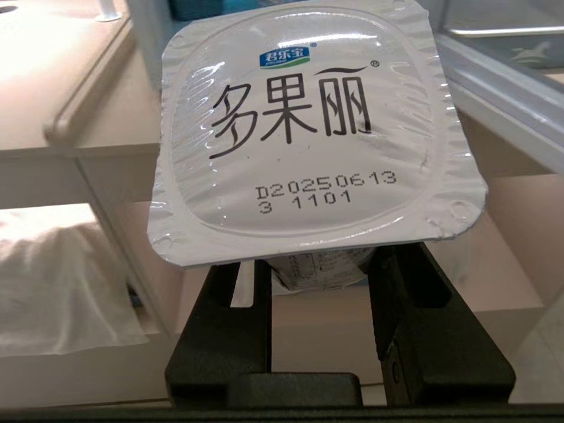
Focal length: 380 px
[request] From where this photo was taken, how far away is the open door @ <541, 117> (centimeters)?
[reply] 36.2 centimeters
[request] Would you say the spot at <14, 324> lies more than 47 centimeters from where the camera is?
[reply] yes
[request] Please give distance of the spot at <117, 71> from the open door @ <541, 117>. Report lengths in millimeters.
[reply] 581 millimeters
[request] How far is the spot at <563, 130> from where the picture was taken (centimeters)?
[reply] 34.3 centimeters
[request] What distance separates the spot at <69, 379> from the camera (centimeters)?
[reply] 96.5 centimeters
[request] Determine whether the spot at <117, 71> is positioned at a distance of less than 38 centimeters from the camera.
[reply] no
